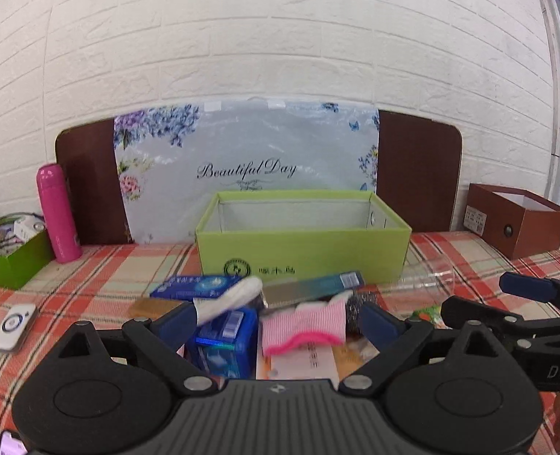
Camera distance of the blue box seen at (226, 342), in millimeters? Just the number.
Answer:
208
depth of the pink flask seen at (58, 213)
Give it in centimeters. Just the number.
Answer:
38.7
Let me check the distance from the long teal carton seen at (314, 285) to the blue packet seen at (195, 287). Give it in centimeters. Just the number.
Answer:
13.8
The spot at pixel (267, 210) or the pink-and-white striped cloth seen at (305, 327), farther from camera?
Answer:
spot at pixel (267, 210)
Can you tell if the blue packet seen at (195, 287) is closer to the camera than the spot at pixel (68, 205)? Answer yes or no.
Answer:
yes
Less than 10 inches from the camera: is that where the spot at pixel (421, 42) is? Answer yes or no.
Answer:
no
